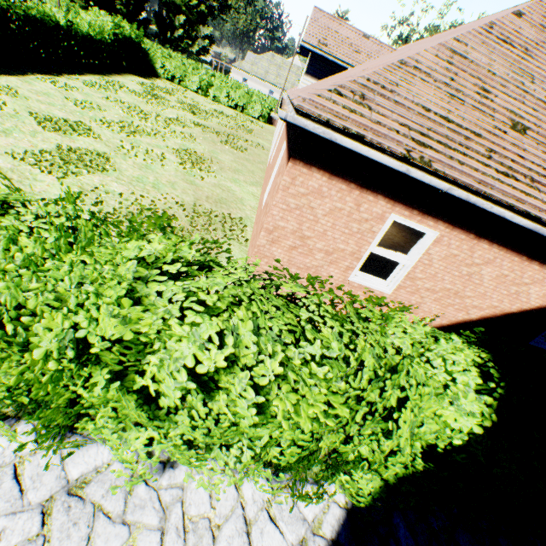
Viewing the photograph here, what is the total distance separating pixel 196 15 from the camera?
60.7 m

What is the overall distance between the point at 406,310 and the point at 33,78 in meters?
17.3

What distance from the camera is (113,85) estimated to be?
16625 millimetres

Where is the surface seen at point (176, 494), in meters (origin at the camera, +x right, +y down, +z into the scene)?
(-1.00, 2.28, 2.81)

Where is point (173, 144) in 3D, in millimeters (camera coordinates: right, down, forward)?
(-4337, -5603, 11914)

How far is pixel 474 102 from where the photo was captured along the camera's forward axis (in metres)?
4.99

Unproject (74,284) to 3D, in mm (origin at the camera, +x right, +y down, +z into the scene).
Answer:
(-1257, 73, 1729)

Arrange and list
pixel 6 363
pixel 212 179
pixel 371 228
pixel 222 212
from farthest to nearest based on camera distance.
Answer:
pixel 212 179, pixel 222 212, pixel 371 228, pixel 6 363

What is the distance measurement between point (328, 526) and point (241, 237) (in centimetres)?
612

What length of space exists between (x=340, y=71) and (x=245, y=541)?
16424 mm

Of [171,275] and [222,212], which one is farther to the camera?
[222,212]

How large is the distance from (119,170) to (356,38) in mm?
12556

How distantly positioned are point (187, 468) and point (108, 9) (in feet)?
228

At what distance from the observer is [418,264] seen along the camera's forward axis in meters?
5.56

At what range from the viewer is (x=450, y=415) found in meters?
2.15

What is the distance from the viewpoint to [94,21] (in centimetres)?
1962

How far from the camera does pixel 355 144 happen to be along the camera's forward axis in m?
3.95

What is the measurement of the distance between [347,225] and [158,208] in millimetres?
4844

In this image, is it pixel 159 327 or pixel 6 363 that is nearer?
pixel 159 327

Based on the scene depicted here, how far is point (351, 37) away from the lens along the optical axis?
1278 cm

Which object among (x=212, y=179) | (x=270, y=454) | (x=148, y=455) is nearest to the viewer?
(x=270, y=454)

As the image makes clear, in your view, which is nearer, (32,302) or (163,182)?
(32,302)

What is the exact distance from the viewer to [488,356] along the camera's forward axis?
9.96 ft
